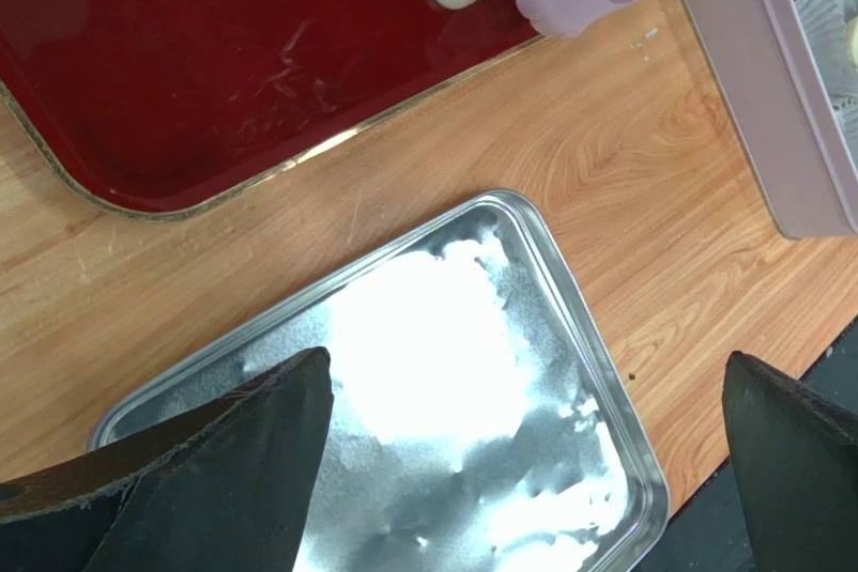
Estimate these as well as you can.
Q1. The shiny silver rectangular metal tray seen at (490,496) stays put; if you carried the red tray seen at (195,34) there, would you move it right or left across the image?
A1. right

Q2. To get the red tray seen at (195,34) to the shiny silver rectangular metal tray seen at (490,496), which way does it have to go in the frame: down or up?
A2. down

